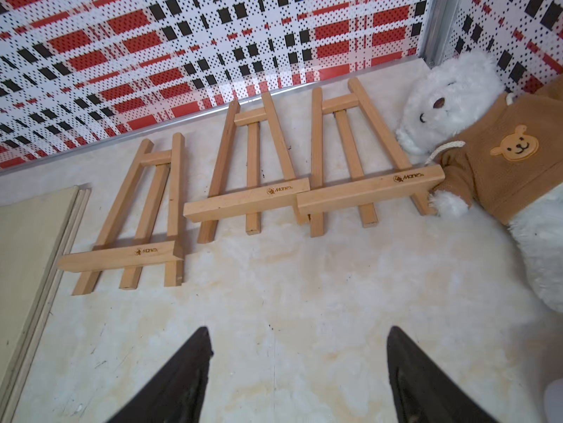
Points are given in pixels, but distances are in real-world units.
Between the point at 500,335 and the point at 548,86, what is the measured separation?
26.4cm

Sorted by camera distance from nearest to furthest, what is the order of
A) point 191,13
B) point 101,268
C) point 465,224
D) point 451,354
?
point 451,354 → point 465,224 → point 101,268 → point 191,13

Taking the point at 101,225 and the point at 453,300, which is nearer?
the point at 453,300

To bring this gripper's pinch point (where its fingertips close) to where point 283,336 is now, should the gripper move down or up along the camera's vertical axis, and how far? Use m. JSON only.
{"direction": "down", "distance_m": 0.094}

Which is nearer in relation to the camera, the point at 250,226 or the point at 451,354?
the point at 451,354

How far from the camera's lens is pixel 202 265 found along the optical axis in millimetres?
366

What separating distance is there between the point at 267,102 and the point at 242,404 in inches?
17.32

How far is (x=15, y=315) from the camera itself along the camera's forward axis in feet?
1.237

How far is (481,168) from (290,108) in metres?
0.343

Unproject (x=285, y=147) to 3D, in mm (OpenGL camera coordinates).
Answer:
(9, 102, -398)

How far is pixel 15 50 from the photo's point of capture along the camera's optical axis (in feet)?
1.476

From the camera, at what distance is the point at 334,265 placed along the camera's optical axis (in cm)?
32.0

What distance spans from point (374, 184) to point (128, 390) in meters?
0.399

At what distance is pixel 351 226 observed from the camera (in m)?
0.339

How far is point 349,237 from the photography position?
0.332 metres

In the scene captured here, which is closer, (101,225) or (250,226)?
(250,226)

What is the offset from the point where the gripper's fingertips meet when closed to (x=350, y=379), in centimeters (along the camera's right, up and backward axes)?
(7.1, -12.3, -16.3)

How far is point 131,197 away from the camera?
0.448 m

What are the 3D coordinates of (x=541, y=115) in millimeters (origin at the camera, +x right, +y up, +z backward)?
(285, 98, -240)

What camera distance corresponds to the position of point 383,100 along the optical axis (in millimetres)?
435

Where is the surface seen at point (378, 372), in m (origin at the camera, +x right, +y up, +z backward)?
(0.107, -0.164, -0.255)

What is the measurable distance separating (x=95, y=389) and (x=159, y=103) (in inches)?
20.43

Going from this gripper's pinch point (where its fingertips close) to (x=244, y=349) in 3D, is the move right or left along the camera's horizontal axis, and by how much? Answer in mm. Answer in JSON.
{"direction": "left", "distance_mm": 51}

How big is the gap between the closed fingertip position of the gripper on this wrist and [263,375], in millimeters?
228

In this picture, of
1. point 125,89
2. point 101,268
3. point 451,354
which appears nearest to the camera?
point 451,354

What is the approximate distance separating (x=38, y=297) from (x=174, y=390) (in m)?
0.474

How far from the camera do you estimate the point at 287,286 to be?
0.322 metres
